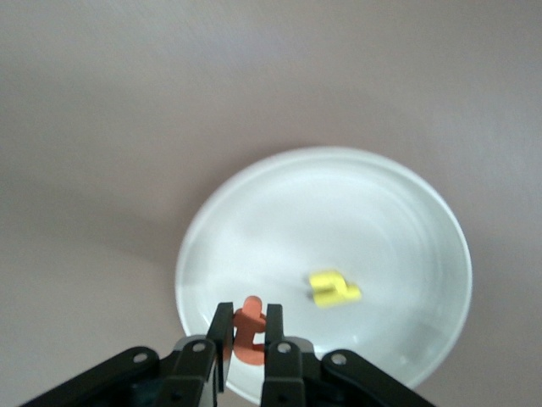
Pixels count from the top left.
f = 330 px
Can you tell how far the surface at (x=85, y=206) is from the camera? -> 0.234 m
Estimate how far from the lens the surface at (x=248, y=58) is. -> 0.208 m
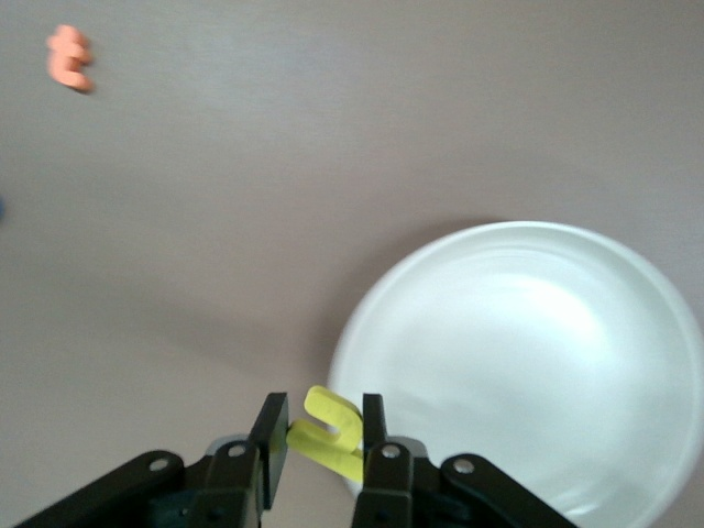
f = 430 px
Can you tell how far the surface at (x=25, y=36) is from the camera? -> 0.238 m
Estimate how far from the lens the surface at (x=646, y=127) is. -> 0.232 m
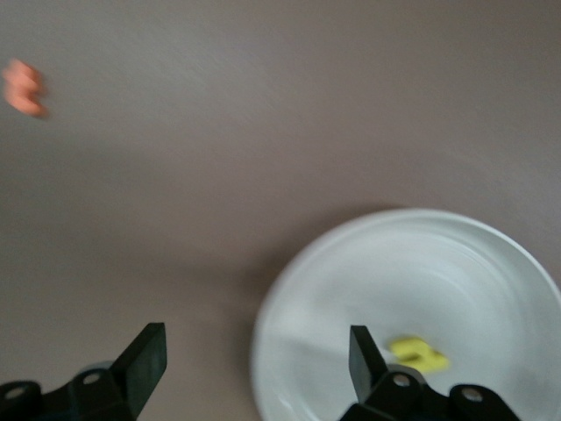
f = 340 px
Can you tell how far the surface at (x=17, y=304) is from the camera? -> 0.244 m
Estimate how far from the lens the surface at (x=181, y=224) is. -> 0.233 m
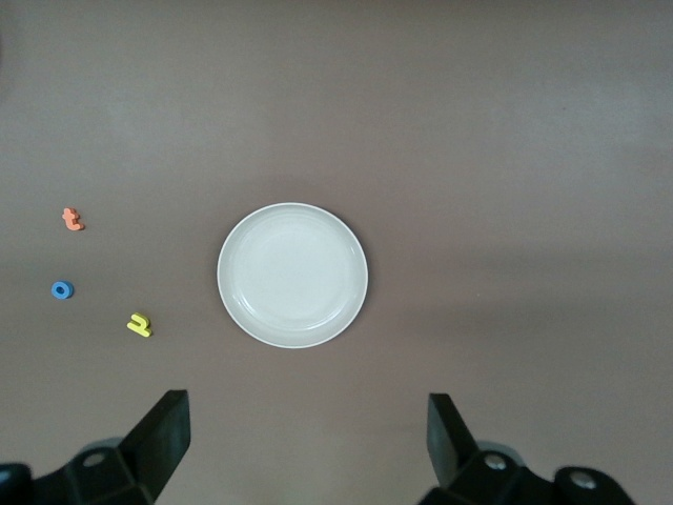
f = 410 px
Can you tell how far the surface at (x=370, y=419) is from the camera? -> 0.602 m
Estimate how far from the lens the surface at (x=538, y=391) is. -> 0.590 m
